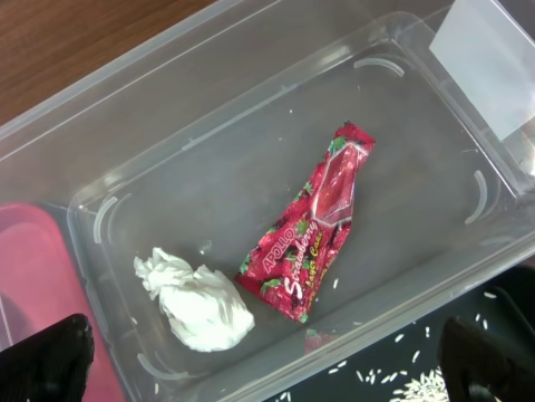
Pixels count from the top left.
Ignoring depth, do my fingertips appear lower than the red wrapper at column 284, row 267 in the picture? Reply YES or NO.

YES

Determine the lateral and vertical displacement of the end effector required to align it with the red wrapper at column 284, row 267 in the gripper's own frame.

0.012 metres right; 0.071 metres down

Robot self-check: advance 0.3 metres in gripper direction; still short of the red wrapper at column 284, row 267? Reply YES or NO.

NO

